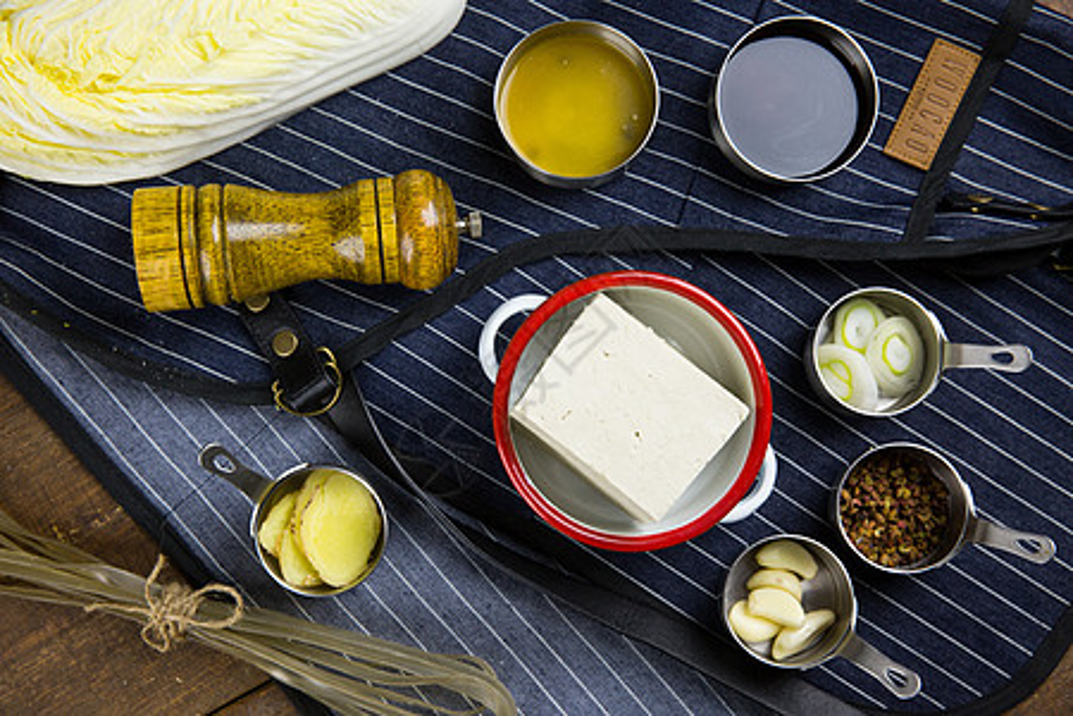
Input: Depth estimate for the garlic in measuring cup at x=780, y=602, please. Report lengths in centimeters.
Output: 62.0 centimeters
Input: What is the depth value of the white tofu block in centimeters?
Output: 58.1 centimeters
Input: How far does the camera sit from the metal measuring cup at x=931, y=349 in centimeters?
Output: 63.7 centimeters
